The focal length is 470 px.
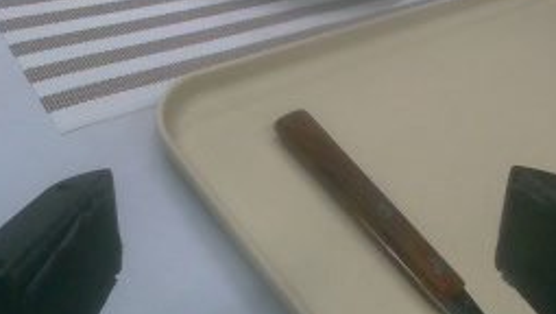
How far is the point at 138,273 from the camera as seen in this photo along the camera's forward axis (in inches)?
6.29

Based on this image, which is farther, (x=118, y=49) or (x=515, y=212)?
(x=118, y=49)

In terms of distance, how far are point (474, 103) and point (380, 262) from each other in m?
0.127

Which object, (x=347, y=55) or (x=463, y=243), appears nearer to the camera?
(x=463, y=243)

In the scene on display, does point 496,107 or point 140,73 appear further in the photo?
point 496,107

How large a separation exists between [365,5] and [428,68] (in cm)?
7.5

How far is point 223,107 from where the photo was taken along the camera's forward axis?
0.222 meters

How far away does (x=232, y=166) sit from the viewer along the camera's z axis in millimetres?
198

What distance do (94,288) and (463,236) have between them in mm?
156

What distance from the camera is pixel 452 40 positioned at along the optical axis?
304 millimetres

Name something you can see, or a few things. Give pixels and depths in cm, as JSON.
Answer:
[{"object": "tray", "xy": [509, 88], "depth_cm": 27.7}, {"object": "fork", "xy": [367, 201], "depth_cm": 18.8}]

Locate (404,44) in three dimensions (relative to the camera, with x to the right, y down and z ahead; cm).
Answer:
(7.6, -6.8, 29.0)

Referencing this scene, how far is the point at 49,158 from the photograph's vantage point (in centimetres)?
18.8

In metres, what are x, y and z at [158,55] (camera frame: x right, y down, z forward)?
(-0.063, -0.053, 0.247)

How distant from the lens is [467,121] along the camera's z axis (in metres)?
0.249

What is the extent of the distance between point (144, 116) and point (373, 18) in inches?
6.02

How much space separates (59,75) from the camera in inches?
8.77

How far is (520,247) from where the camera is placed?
0.287 feet
